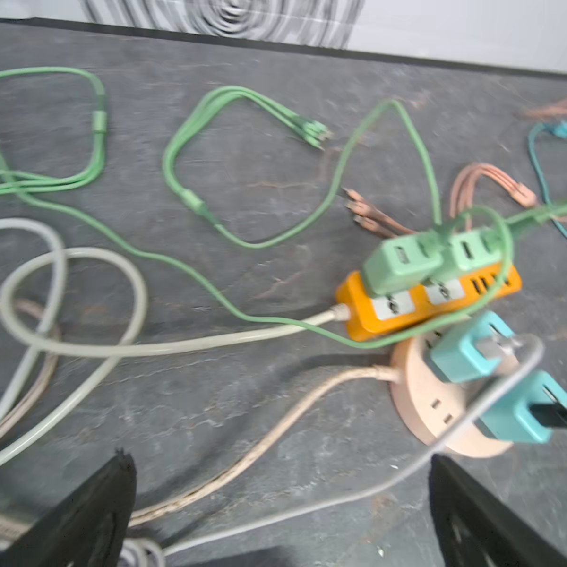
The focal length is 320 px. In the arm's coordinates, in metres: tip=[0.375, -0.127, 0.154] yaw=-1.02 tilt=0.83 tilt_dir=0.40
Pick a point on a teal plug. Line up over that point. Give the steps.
Teal plug: pixel (507, 422)
Going straight down, the gripper lands at: (244, 438)
Offset right in the picture ~ 0.165 m
Offset up in the picture ~ 0.010 m
Picture right, in the arm's axes = (cos(yaw), sin(yaw)) = (cos(-1.02), sin(-1.02)) = (0.523, -0.852)
Picture up, in the arm's axes = (-sin(yaw), cos(yaw)) = (0.852, 0.523)
Move = offset right * picture right + offset up * picture up = 0.165 * (0.523, -0.852) + 0.010 * (0.852, 0.523) = (0.095, -0.135) m
Target = tip + move = (0.375, -0.127) + (0.095, -0.135) = (0.470, -0.262) m
Length of the move = sqrt(0.095**2 + (-0.135)**2) = 0.165 m
Lined up to begin with (within 0.02 m)? 0.165 >= 0.02, so no
